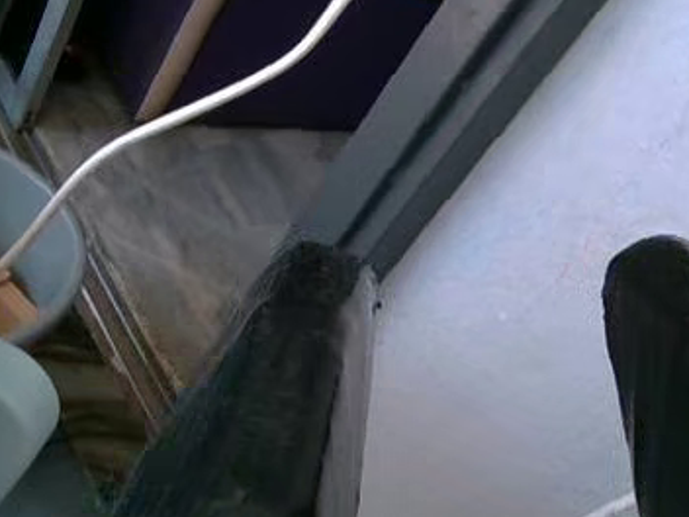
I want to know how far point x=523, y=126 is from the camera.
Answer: 57.5 cm
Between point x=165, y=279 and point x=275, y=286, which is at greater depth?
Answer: Point x=165, y=279
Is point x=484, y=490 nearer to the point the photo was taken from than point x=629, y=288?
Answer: No
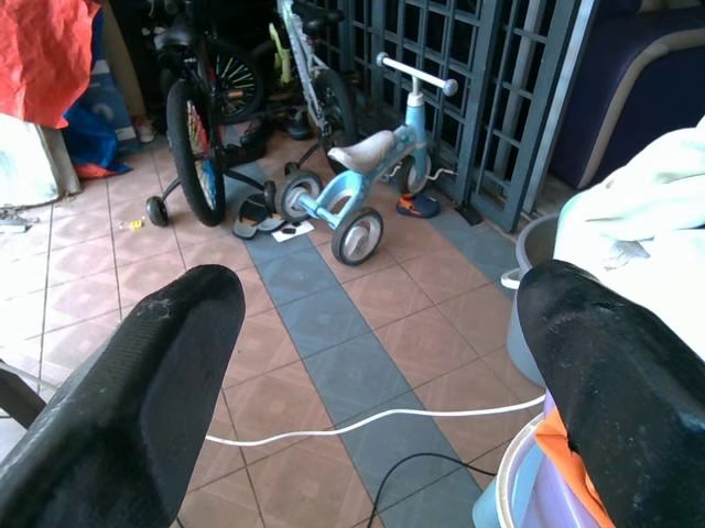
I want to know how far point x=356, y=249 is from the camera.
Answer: 117.6 cm
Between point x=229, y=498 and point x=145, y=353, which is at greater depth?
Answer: Point x=229, y=498
